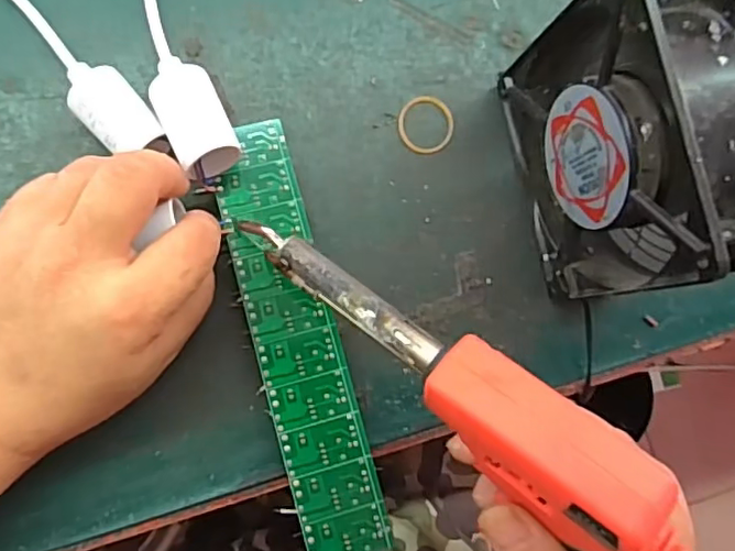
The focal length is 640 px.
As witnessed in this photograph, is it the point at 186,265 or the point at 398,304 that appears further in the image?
the point at 398,304

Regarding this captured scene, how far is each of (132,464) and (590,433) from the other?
0.201m

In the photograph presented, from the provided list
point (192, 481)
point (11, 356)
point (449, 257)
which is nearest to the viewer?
point (11, 356)

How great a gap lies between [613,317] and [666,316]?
0.031m

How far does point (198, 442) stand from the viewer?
0.970 ft

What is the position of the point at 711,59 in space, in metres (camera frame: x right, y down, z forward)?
(0.119, -0.075, 0.231)

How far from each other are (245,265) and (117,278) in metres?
0.074

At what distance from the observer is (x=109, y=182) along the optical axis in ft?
0.749

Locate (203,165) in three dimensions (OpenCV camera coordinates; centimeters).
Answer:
(-7.4, -4.9, 28.1)

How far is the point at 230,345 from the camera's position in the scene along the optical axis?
30.3 cm

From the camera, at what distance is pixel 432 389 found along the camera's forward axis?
8.76 inches

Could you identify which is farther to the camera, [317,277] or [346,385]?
[346,385]

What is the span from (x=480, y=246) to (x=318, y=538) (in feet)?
0.527

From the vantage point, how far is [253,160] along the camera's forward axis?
29.9 centimetres

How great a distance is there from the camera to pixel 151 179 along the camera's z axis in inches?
9.30

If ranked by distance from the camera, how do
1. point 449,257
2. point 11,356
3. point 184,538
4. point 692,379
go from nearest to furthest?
point 11,356
point 449,257
point 184,538
point 692,379

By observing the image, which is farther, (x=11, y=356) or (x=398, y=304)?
(x=398, y=304)

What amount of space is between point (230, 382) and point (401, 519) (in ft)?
0.582

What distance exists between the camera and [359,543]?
11.23 inches

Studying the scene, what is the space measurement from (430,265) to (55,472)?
0.666 feet

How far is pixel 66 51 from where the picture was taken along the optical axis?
288mm

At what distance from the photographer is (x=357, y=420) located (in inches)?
11.51

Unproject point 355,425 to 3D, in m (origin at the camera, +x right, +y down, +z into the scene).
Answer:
(-0.006, 0.068, 0.292)
